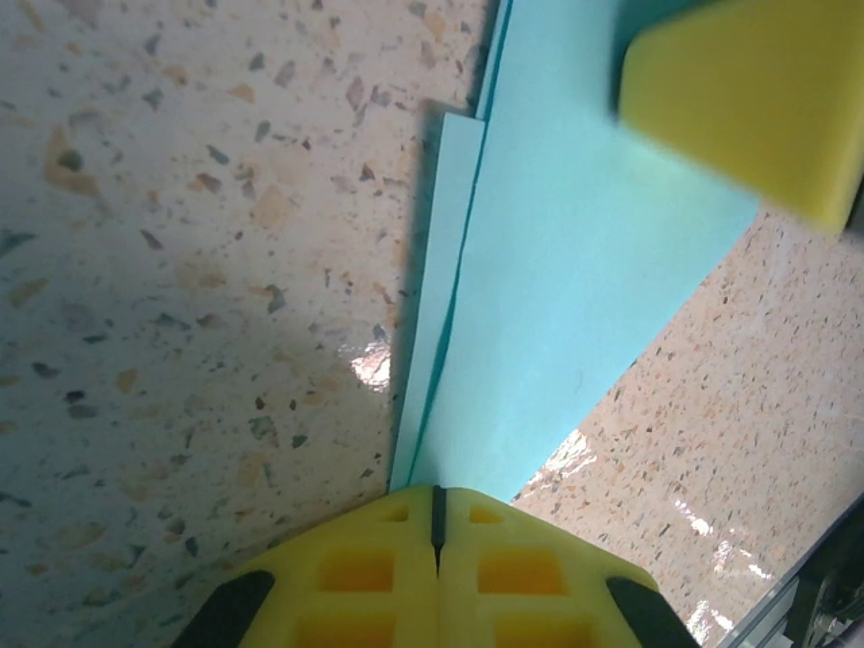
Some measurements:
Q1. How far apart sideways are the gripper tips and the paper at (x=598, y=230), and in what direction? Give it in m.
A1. right 0.030 m

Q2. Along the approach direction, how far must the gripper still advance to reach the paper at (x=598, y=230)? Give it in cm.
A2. approximately 3.0 cm

